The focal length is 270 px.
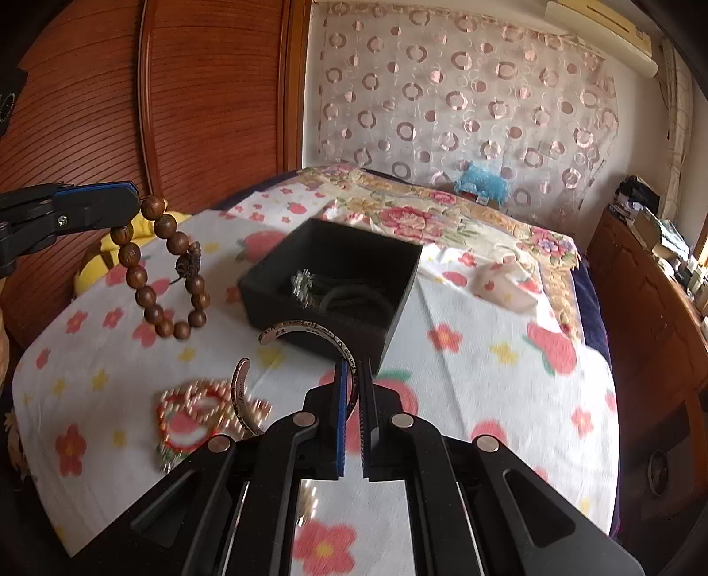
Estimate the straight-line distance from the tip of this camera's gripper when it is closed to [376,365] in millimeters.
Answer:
76

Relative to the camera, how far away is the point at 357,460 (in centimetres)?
16.4

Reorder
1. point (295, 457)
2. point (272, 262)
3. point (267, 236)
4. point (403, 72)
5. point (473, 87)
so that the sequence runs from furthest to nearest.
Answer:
point (403, 72) > point (473, 87) > point (267, 236) > point (272, 262) > point (295, 457)

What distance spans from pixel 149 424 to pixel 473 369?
28.4 cm

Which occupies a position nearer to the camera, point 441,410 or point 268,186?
point 441,410

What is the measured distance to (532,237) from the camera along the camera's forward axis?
102.7 cm

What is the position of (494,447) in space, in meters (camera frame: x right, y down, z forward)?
(0.041, 0.043, 0.063)

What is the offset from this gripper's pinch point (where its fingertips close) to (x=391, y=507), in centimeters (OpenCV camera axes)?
(2.4, 9.9, 0.9)

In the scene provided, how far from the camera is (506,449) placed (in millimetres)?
61

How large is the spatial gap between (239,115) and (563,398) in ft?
4.158

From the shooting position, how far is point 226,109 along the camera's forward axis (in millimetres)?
788

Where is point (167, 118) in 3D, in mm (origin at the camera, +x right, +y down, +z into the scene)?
(-605, -587, 588)

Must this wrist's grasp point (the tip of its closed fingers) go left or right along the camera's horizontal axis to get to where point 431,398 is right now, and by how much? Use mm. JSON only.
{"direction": "right", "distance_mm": 62}

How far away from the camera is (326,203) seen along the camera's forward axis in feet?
3.460

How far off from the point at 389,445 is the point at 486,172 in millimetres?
2036

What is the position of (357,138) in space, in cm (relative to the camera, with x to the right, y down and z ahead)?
(3.4, -124.8, 186.7)

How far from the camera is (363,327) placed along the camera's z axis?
0.180m

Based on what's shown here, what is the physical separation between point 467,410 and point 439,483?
16.4cm

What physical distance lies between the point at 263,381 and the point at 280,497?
0.541 ft

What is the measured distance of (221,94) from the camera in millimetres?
727

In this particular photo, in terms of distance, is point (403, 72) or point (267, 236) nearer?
point (267, 236)

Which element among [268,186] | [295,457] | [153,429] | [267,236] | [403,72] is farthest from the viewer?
[403,72]

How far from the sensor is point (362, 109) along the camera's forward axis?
1.699 m

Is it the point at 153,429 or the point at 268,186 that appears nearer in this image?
the point at 153,429

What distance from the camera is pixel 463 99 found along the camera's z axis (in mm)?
1364

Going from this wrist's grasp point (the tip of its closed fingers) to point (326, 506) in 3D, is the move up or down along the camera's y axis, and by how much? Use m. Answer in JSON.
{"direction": "down", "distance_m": 0.097}

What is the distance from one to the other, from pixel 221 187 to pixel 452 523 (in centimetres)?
118.7
